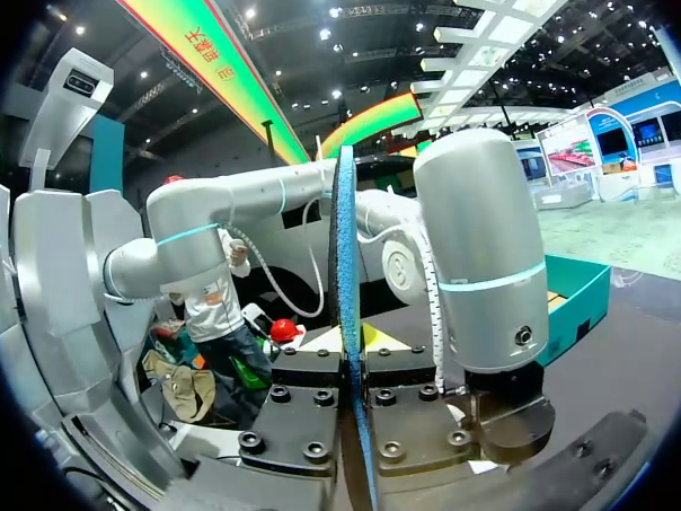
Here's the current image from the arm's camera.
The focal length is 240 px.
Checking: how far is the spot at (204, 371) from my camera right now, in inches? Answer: ~57.9 inches
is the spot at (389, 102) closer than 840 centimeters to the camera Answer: yes
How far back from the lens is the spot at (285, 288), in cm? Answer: ~274.6 centimeters
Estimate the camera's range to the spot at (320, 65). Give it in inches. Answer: ~190.8 inches
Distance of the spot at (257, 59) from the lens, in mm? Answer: ~4152 millimeters
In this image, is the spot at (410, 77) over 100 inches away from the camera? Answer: yes
